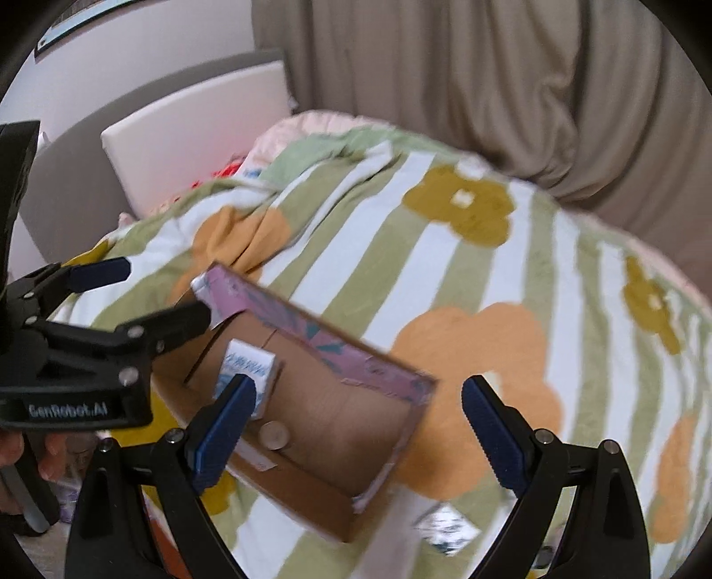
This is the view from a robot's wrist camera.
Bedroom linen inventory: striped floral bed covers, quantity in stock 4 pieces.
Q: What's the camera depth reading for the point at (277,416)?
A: approx. 308 mm
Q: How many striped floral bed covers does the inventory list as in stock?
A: 4 pieces
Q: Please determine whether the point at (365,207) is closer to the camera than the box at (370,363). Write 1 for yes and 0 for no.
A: 0
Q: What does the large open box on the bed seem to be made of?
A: Brown cardboard
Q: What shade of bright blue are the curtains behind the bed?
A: The curtains aren't blue; they are a greyish brown.
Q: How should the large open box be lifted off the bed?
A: Support it from both sides and keep it level so the small things inside don't fall out.
